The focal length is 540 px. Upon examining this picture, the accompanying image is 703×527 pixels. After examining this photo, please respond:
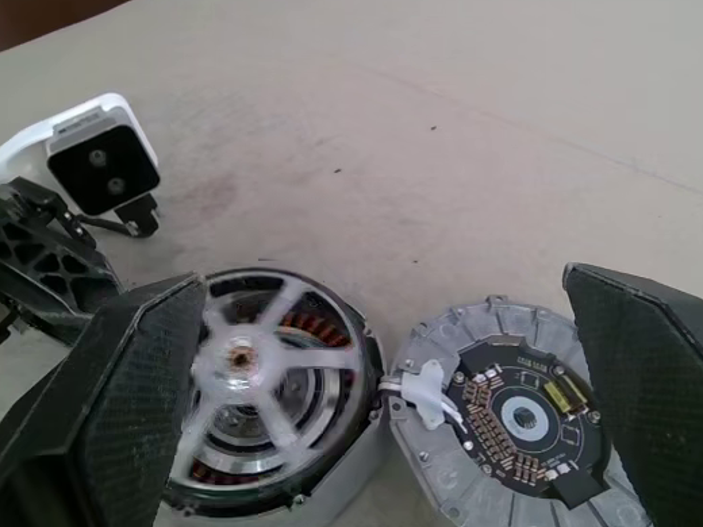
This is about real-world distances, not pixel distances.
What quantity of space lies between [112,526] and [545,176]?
0.252 metres

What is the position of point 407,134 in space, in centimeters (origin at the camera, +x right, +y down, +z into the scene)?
(3.3, -7.7, 31.5)

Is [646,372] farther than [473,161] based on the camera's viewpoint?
No

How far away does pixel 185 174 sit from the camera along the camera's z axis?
326mm

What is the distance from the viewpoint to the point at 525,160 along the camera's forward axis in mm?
279

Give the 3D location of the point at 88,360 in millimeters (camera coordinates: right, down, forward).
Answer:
(-33, 12, 67)

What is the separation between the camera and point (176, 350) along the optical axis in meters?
0.087

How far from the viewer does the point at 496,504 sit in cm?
12.7

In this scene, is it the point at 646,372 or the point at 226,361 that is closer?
the point at 646,372

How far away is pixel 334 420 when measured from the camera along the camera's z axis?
0.150 meters

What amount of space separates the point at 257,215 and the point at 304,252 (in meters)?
0.044

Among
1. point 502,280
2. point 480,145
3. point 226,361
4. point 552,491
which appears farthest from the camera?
point 480,145

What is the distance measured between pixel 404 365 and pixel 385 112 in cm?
21.9

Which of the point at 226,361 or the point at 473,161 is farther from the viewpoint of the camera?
the point at 473,161

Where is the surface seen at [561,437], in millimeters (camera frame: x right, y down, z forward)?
(52, 43, 135)

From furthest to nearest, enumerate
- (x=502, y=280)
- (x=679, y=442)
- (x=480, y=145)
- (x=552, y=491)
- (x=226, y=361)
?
1. (x=480, y=145)
2. (x=502, y=280)
3. (x=226, y=361)
4. (x=552, y=491)
5. (x=679, y=442)

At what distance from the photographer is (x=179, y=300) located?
0.089 m

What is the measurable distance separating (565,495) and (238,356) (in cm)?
9.5

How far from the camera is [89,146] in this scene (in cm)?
20.2

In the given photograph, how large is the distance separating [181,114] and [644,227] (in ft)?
1.014

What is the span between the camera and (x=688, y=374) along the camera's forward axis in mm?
68

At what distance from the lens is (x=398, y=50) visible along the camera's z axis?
39.7 centimetres
